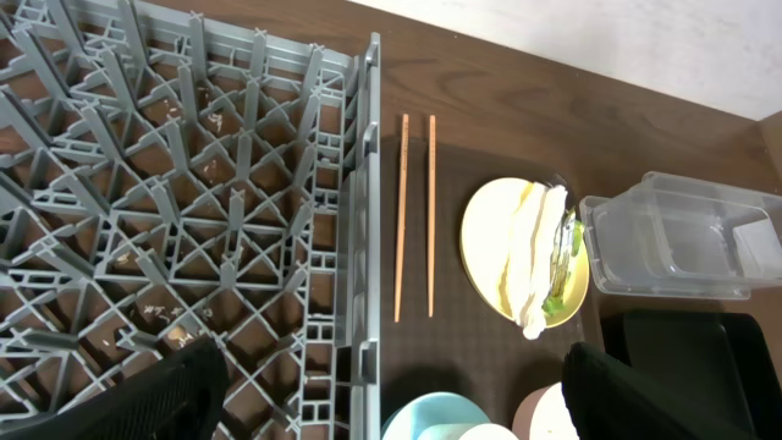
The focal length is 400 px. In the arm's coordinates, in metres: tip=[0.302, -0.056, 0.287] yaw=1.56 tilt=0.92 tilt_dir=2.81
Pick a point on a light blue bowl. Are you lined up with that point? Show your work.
Light blue bowl: at (438, 408)
Where the gripper would land, going straight down: (266, 378)
Gap right in the picture ≈ 0.144 m
Gap up in the picture ≈ -0.024 m
Picture right, in the arm's axes = (cos(yaw), sin(yaw)) = (cos(1.56), sin(1.56)) = (0.011, 1.000)
Picture up, in the arm's axes = (-sin(yaw), cos(yaw)) = (-1.000, 0.011)
Move = gap right · picture right + gap up · picture up = 0.144 · (0.011, 1.000) + (-0.024) · (-1.000, 0.011) = (0.026, 0.144) m
Target = tip + move = (0.302, -0.056) + (0.026, 0.144) = (0.328, 0.088) m
Length of the move = √(0.026² + 0.144²) = 0.146 m
Lined up (within 0.02 m)? 0.146 ≥ 0.02, so no
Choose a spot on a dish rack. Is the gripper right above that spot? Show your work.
Dish rack: at (139, 116)
Where the gripper would land, going straight down: (266, 378)
Gap right in the picture ≈ -0.142 m
Gap up in the picture ≈ 0.221 m
Picture right, in the arm's axes = (cos(yaw), sin(yaw)) = (cos(1.56), sin(1.56)) = (0.011, 1.000)
Picture up, in the arm's axes = (-sin(yaw), cos(yaw)) = (-1.000, 0.011)
Move = gap right · picture right + gap up · picture up = -0.142 · (0.011, 1.000) + 0.221 · (-1.000, 0.011) = (-0.223, -0.140) m
Target = tip + move = (0.302, -0.056) + (-0.223, -0.140) = (0.079, -0.196) m
Length of the move = √((-0.223)² + (-0.140)²) = 0.263 m
Lined up (within 0.02 m)? 0.263 ≥ 0.02, so no
